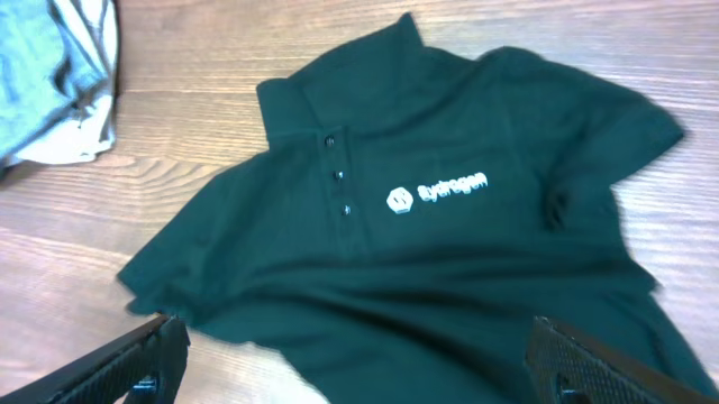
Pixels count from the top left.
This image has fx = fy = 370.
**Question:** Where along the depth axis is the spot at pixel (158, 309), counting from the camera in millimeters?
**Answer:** 374 mm.

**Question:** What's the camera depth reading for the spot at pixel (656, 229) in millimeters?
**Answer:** That's 300 mm.

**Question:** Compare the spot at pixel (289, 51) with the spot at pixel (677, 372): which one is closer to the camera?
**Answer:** The spot at pixel (677, 372) is nearer the lens.

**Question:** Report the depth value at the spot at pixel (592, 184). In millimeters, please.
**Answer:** About 310 mm from the camera.

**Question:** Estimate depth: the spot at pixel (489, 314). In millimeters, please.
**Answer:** Approximately 324 mm.

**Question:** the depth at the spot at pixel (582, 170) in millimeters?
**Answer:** Looks like 310 mm.

